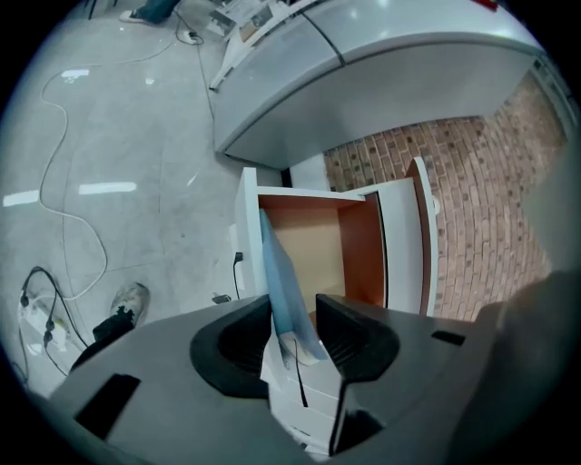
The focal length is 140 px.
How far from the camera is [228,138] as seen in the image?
1.655 ft

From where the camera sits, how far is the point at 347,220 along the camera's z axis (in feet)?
1.159

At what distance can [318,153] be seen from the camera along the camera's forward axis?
792 mm

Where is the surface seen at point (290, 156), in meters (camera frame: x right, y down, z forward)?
(-0.024, -0.455, 0.786)

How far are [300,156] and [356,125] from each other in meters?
0.381

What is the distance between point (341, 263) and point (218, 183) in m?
0.635

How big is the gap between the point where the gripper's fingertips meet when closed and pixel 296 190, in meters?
0.159

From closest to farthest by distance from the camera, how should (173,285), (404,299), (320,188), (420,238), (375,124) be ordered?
(420,238)
(404,299)
(173,285)
(375,124)
(320,188)

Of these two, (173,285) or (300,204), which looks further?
(173,285)

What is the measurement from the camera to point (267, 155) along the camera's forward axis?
2.386 feet

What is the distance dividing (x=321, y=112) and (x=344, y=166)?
408mm

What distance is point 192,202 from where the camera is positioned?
50.3 cm

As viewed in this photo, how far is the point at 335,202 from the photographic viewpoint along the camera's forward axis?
29.9 cm

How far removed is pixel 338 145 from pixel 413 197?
66.7 cm

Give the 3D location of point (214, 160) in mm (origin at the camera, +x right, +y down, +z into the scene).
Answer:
(-394, -349, 583)

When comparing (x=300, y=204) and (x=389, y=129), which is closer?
(x=300, y=204)

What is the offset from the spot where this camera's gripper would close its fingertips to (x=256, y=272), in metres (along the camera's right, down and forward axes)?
(-0.040, -0.017, 0.003)

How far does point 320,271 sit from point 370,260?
129 millimetres

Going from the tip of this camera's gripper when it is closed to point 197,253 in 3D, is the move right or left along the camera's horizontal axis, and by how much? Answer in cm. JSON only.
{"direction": "left", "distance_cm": 40.8}

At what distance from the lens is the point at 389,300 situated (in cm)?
26.0

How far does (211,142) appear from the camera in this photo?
565mm

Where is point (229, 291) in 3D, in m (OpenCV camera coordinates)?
(-0.302, 0.288, 0.574)

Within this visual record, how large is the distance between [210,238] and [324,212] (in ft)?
1.620

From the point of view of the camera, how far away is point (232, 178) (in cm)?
65.7

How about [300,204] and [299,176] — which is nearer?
[300,204]

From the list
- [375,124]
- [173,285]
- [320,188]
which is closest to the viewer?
[173,285]

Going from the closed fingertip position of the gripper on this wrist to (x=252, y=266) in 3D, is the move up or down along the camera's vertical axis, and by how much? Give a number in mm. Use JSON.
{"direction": "up", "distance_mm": 21}
